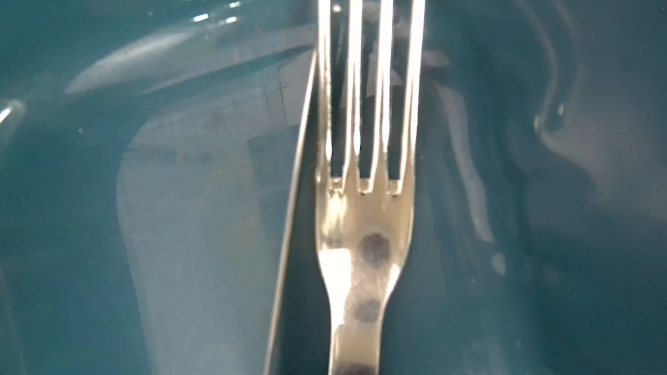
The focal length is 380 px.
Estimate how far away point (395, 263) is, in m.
0.09
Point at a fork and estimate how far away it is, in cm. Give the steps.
Position in the image: (363, 204)
Endpoints: (315, 206), (413, 208)
Span in pixels = √((413 − 315)² + (208 − 206)²) = 98 px
Real span ≈ 2.2 cm
Distance = focal length × real span ÷ span in pixels = 380 × 2.2 ÷ 98 = 8.5 cm
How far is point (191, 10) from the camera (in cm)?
9.1
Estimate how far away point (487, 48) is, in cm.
8.4
